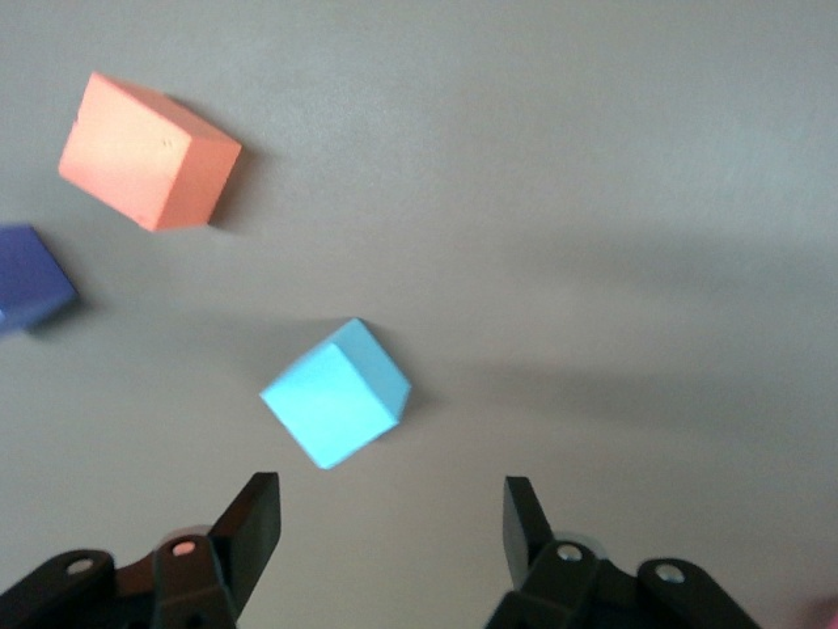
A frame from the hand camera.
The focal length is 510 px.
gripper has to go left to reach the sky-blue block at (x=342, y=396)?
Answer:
yes
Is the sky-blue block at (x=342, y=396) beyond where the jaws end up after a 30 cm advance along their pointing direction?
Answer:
no
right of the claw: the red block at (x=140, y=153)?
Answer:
no
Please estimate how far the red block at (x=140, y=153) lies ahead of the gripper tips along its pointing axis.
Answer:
123 mm
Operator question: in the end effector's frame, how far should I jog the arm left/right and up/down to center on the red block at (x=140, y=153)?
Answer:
144 mm to the left / 143 mm up
